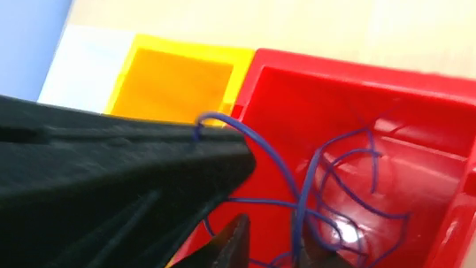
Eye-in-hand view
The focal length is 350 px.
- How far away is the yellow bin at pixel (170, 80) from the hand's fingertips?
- 0.170m
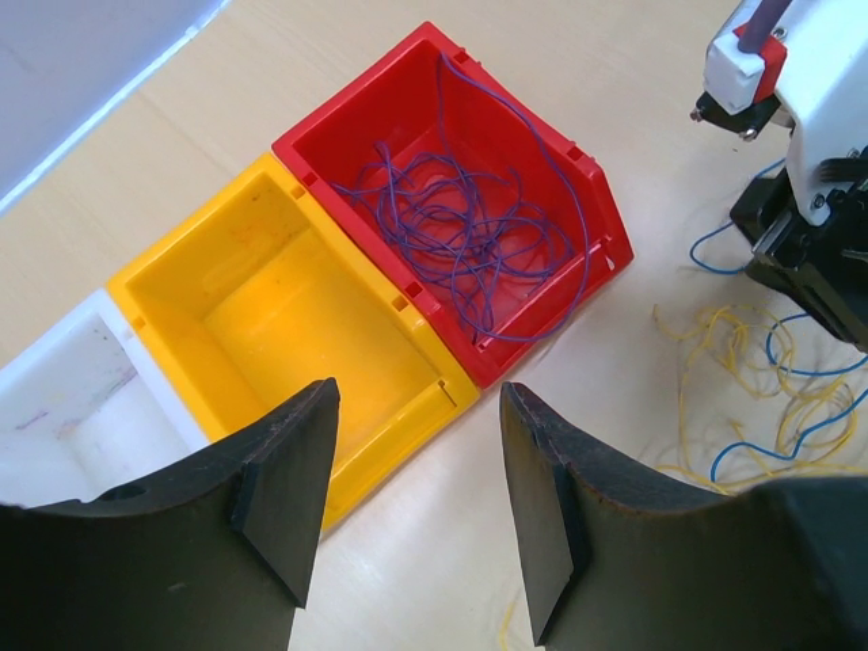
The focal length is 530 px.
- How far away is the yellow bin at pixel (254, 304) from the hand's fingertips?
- 0.246m
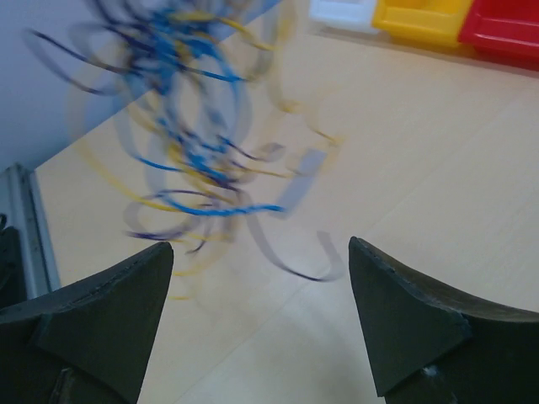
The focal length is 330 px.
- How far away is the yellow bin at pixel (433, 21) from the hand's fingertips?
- 0.389m
